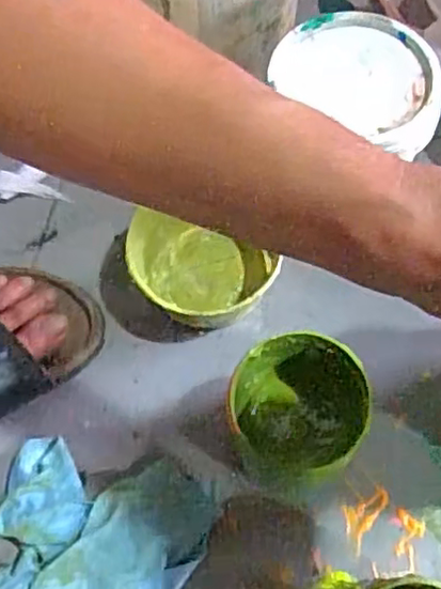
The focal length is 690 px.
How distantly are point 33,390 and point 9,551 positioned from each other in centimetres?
10.5

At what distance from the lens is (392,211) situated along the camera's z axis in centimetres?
19.9

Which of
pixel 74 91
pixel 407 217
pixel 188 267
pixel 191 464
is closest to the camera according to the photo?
pixel 407 217

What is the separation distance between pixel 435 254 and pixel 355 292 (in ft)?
1.14

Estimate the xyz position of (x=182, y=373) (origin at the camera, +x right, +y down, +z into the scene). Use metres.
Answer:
(-0.027, 0.058, 0.531)

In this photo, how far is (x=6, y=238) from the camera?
0.59 metres

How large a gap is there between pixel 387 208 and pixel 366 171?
0.53 inches

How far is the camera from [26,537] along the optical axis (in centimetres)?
48.1

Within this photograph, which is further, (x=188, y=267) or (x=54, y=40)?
(x=188, y=267)

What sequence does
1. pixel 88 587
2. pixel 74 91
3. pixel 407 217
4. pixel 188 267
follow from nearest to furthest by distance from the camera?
1. pixel 407 217
2. pixel 74 91
3. pixel 88 587
4. pixel 188 267

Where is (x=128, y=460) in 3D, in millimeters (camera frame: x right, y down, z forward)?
(-63, 117, 511)

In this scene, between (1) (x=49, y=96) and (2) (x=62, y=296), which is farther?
(2) (x=62, y=296)

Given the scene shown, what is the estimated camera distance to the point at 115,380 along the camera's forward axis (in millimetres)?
527

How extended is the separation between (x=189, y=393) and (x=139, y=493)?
0.08 m

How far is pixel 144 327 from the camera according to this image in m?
0.56

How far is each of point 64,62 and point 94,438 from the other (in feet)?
1.12

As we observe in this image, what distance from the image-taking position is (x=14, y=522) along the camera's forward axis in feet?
1.57

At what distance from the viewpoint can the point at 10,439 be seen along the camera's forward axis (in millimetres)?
511

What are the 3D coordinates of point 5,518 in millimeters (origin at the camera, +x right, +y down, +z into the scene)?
(-137, 144, 478)

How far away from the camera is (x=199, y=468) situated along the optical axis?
502 millimetres

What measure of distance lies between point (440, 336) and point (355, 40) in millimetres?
235

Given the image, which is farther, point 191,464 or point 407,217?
point 191,464

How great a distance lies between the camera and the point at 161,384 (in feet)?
1.73
